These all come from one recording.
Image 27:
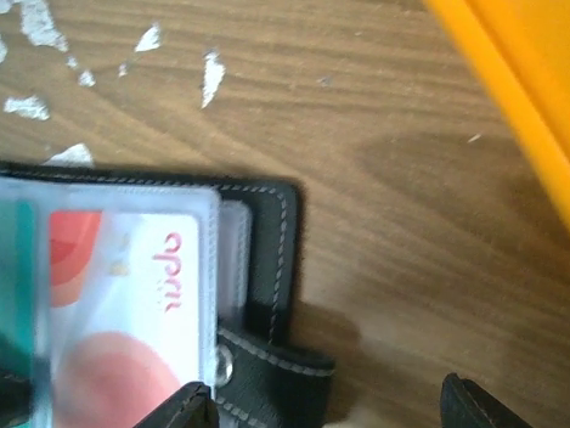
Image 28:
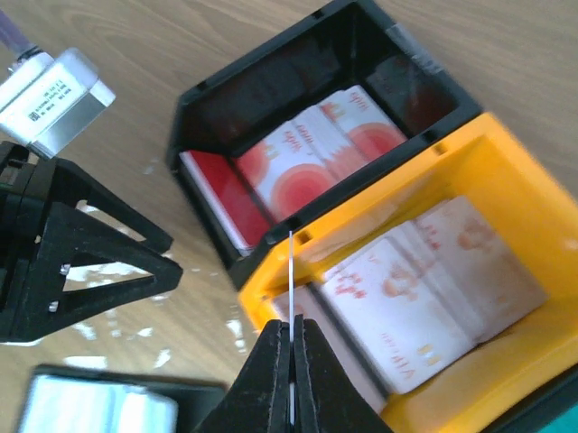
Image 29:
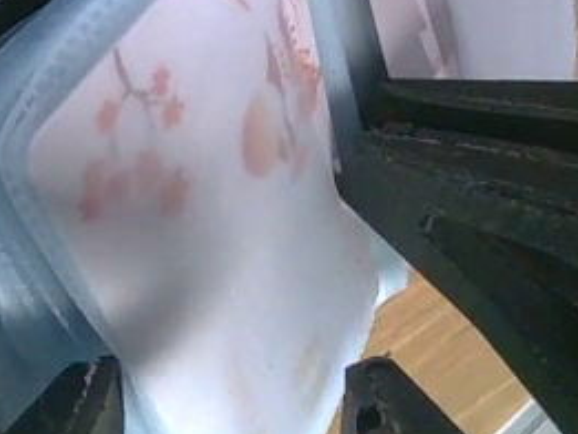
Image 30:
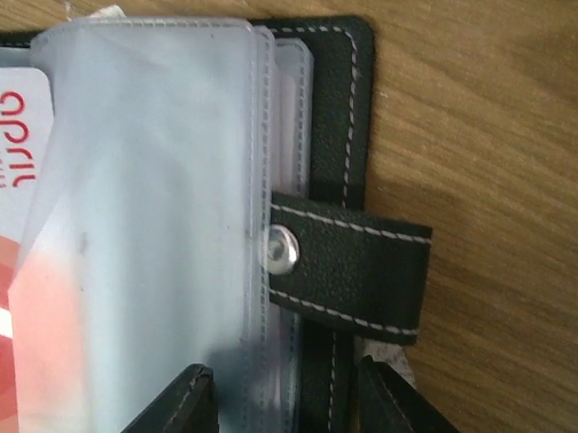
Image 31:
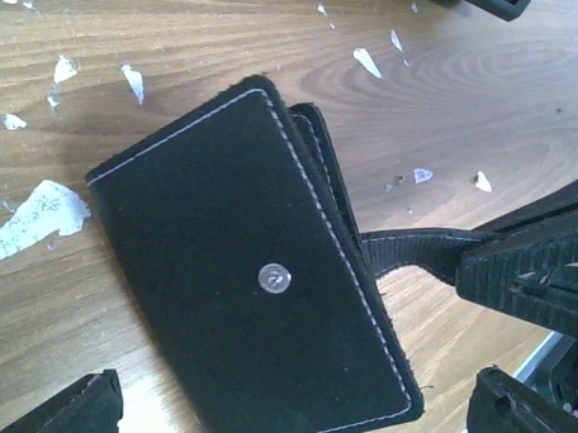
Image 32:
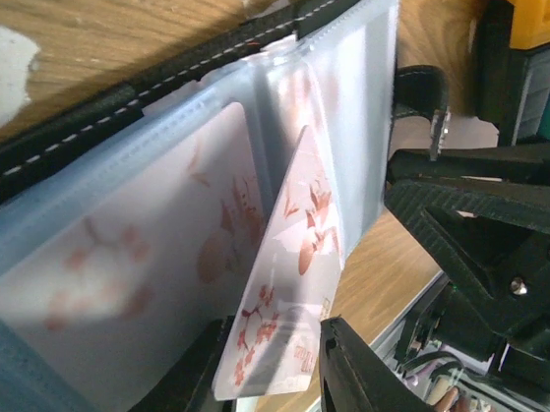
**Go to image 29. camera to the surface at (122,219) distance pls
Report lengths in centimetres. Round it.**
9

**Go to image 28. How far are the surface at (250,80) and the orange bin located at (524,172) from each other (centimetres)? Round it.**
17

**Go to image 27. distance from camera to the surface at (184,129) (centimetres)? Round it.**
14

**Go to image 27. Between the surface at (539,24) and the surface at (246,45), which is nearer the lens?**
surface at (539,24)

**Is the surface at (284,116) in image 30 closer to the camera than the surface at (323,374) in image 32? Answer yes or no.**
no

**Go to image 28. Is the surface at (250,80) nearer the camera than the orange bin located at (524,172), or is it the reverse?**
orange bin located at (524,172)

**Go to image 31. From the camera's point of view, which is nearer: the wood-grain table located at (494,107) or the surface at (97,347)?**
surface at (97,347)

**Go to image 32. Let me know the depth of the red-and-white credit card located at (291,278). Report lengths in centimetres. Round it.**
10

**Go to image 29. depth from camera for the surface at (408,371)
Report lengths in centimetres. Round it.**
20

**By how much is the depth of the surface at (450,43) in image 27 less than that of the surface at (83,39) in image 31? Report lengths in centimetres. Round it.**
6

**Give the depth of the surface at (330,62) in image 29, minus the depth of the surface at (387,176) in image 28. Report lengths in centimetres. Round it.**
-6

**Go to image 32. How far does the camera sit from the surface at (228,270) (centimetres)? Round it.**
9

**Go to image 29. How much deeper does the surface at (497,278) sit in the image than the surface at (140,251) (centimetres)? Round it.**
4

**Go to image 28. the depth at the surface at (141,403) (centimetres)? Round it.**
24

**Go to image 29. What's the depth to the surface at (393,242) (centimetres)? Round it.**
14

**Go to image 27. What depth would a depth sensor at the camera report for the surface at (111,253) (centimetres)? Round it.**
13

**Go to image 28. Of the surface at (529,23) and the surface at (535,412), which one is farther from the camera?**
surface at (529,23)

